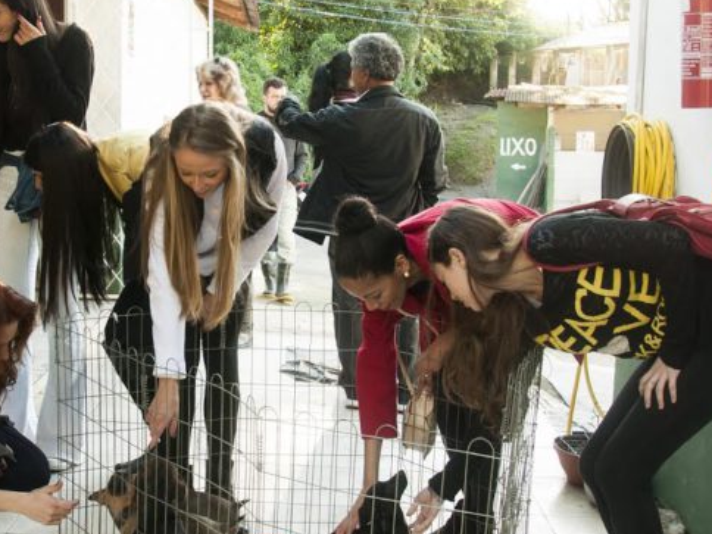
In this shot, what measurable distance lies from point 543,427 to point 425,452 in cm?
215

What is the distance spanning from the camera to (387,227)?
253cm

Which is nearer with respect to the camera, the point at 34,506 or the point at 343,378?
the point at 34,506

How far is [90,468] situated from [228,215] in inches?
45.3

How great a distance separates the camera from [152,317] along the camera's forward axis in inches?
114

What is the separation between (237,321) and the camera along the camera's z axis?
324 cm

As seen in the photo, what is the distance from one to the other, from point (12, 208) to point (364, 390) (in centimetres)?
145

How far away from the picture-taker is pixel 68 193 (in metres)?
3.13

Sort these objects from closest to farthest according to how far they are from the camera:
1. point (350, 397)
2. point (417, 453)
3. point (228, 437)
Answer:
1. point (228, 437)
2. point (417, 453)
3. point (350, 397)

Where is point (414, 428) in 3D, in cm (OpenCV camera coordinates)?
(14, 40, 282)

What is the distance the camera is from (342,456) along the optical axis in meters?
4.23

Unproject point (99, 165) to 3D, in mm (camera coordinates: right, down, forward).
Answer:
(-717, -283, 3206)

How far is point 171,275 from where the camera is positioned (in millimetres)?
2794

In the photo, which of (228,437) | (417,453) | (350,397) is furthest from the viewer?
(350,397)

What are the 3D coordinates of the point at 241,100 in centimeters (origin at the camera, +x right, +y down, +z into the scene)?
(-50, -73, 509)

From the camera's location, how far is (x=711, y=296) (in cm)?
252

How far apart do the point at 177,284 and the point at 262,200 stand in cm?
36

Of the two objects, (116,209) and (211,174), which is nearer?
(211,174)

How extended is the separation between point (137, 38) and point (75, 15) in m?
0.99

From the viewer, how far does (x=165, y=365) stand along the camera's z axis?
2.73 meters

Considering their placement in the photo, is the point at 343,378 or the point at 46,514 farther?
the point at 343,378

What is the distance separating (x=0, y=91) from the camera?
144 inches

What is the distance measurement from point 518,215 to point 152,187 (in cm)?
89
